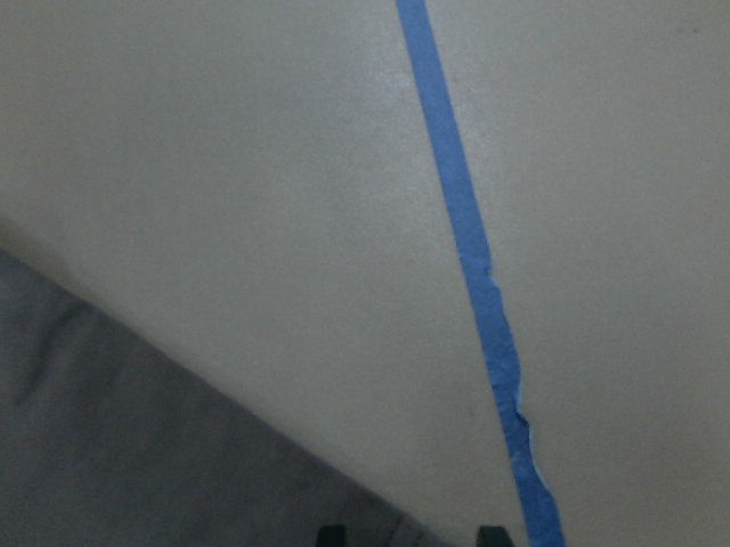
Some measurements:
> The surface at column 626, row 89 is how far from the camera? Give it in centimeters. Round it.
18 centimeters, roughly.
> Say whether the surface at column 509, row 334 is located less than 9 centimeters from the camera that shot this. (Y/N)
N.
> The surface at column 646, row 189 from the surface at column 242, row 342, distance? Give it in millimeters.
About 140 millimeters apart.
